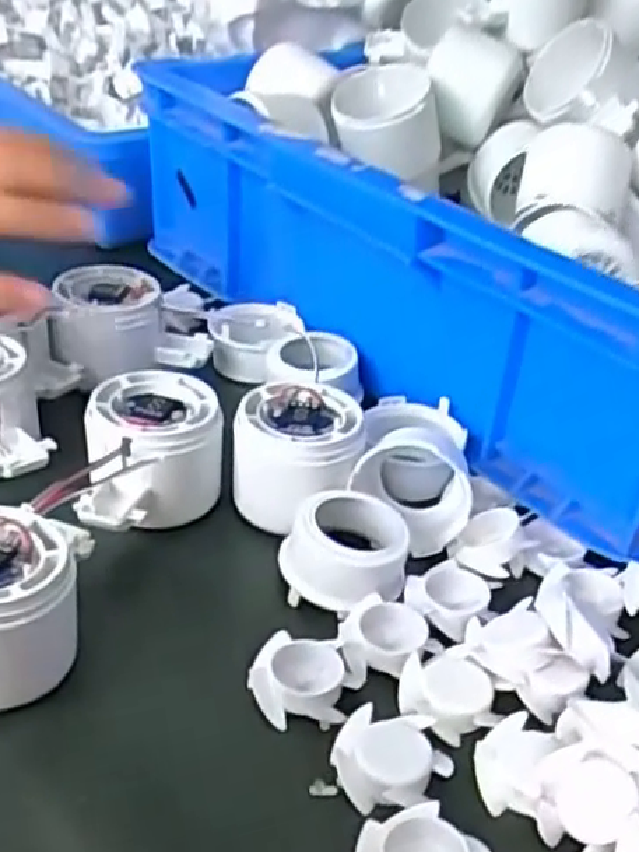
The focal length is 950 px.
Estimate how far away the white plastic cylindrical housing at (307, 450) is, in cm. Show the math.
Endpoints: (284, 383), (284, 535)
Actual span ≈ 6.9 cm
Span in the image = 535 - 383 = 152 px
Depth = focal length · actual span / span in the image = 950 · 6.9 / 152 = 43.1 cm
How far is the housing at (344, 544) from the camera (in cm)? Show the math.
Endpoints: (278, 552), (409, 552)
Actual span ≈ 5.5 cm
Span in the image = 409 - 278 = 131 px
Depth = focal length · actual span / span in the image = 950 · 5.5 / 131 = 39.9 cm
